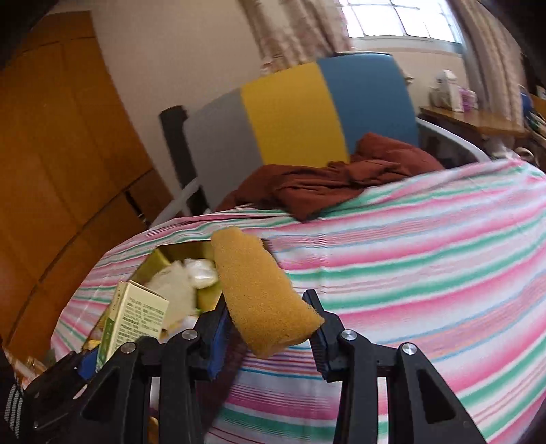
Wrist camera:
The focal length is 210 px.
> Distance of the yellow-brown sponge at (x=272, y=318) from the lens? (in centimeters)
7.9 cm
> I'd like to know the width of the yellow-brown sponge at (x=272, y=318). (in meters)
0.030 m
